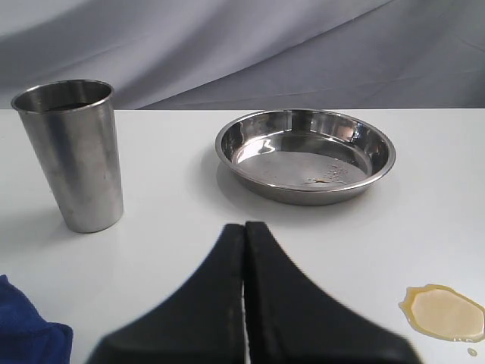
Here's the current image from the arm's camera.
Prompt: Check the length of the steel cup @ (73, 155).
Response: Roughly 15.5 cm.

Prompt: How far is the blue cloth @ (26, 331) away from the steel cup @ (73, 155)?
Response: Roughly 14.4 cm.

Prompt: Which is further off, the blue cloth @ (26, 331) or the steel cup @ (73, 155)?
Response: The steel cup.

